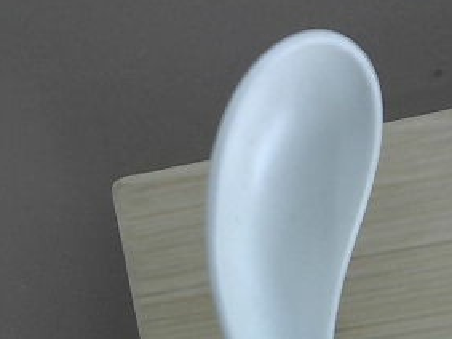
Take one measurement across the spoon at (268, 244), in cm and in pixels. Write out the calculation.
Real span ≈ 3.3 cm
Endpoints: (208, 235), (349, 258)
Apparent span = sqrt((349 - 208)^2 + (258 - 235)^2) = 143 px
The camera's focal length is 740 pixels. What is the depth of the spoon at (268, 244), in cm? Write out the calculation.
Depth = focal length * real span / apparent span = 740 * 3.3 / 143 = 17.1 cm
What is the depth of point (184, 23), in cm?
27.6
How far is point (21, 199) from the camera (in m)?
0.282
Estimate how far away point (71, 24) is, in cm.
28.2
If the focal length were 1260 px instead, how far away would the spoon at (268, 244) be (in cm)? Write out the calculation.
Depth = focal length * real span / apparent span = 1260 * 3.3 / 143 = 29.1 cm
